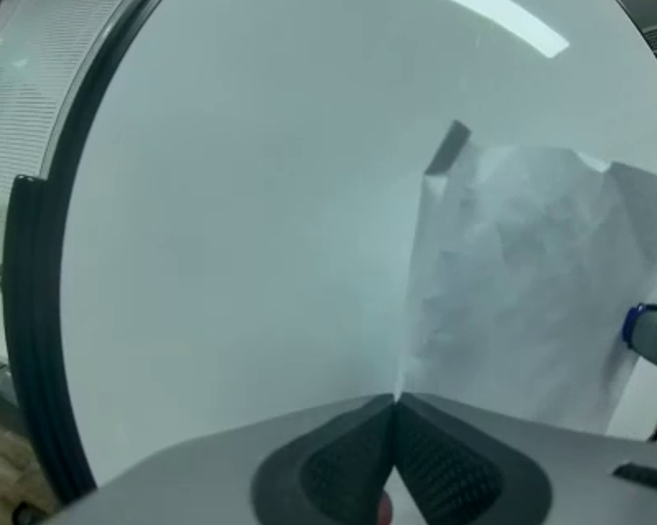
Give me the range from the camera to pixel (600, 129).
Approx. 113 mm
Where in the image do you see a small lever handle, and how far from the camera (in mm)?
I can't answer that: there isn't a small lever handle in the photo.
How far away from the viewer does the paper at (537, 282) sit?
Approx. 111 mm
How far is pixel (483, 112) from me, looking through this camera?
Approx. 110 mm
